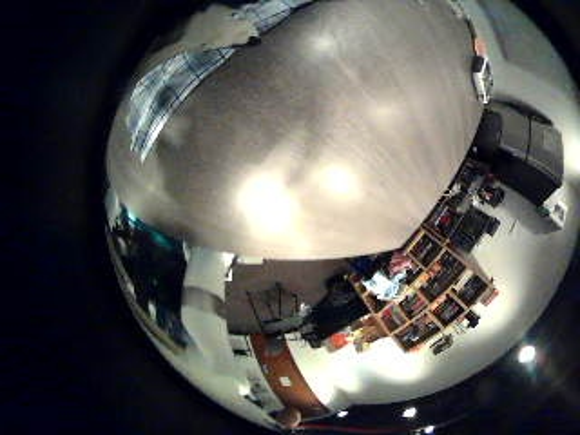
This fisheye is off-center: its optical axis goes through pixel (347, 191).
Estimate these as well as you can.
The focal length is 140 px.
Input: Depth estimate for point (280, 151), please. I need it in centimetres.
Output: 14.8
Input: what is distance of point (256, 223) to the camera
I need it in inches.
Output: 6.8
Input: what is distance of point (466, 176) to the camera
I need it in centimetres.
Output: 155.6
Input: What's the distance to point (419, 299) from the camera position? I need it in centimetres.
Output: 137.5
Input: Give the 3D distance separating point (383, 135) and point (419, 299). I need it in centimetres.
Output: 213.8
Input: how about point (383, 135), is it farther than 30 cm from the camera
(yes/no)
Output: No
